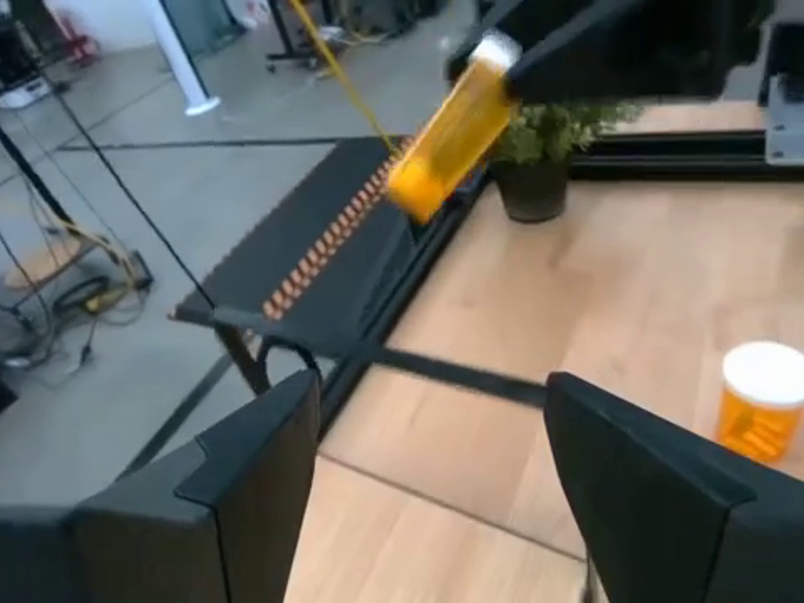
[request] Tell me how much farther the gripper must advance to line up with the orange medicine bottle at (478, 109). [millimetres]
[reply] Looks like 100 mm.
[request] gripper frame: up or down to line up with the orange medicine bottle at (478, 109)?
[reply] Go up.
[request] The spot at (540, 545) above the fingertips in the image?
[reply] No.
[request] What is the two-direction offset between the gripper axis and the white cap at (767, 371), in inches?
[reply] Move 8.2 in to the right and 3.2 in down.
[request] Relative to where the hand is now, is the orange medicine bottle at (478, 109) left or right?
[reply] Easy: right.
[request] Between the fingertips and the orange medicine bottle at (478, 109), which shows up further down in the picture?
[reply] In the picture, the fingertips appear further down.
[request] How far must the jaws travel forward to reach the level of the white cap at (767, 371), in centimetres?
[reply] Looks like 17.8 cm.
